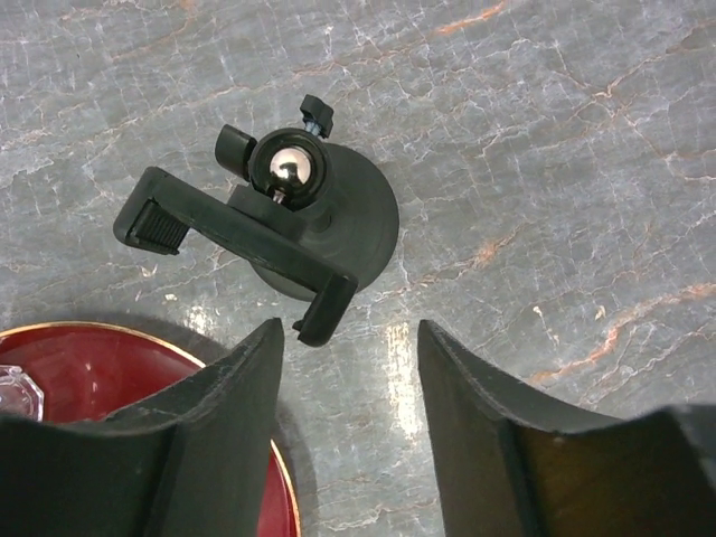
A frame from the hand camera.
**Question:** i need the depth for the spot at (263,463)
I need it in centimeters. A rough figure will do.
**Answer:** 11cm

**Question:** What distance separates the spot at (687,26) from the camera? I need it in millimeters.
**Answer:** 328mm

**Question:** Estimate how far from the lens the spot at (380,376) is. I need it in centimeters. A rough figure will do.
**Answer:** 32cm

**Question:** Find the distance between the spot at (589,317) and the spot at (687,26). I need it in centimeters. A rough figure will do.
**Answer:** 23cm

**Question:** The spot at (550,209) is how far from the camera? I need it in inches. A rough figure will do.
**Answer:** 13in

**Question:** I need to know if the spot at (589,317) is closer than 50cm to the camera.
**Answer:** yes

